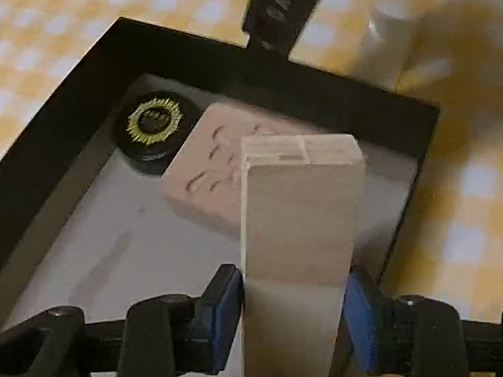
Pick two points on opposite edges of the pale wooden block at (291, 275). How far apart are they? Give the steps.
Physical size ≈ 2.7 cm
Edges: (244, 275), (347, 275)
Apparent size = 347 - 244 = 103 px
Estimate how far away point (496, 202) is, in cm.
25.8
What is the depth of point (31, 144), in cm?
22.9
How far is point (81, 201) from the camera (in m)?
0.272
